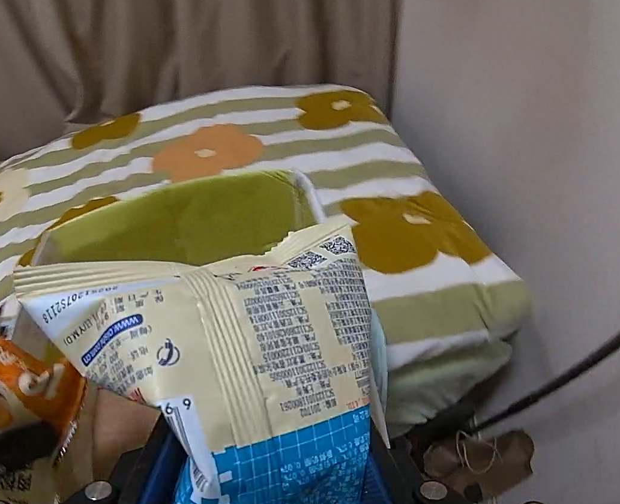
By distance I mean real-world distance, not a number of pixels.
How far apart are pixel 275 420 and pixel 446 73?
1060mm

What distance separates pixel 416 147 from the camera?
1.193 m

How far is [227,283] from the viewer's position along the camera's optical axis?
10.3 cm

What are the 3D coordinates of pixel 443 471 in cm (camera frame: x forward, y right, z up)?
(64.5, 30.1, -44.5)

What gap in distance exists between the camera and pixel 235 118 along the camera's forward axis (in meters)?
1.030

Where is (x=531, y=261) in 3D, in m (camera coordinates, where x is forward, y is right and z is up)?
(0.690, 0.477, 0.003)

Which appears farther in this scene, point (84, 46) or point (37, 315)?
point (84, 46)

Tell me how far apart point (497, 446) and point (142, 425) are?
75.5 cm

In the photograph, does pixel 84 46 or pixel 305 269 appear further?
pixel 84 46

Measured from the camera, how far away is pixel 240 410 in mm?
83

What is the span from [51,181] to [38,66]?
55.7 centimetres

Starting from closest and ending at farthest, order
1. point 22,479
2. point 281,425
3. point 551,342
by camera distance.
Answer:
point 281,425 → point 22,479 → point 551,342

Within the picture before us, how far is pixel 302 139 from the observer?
3.092 feet

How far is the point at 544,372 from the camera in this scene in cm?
63.6

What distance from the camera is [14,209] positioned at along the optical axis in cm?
84.0

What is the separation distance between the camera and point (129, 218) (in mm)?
319

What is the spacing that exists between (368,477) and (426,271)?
1.669 ft

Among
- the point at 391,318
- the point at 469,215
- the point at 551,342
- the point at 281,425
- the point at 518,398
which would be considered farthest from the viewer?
the point at 469,215

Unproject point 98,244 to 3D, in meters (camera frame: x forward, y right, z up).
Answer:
(0.315, -0.202, 0.015)

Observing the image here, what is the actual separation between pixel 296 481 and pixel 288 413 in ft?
0.062

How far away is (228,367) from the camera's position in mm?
87

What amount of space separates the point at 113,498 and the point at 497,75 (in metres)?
0.918

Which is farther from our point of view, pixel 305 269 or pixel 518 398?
pixel 518 398
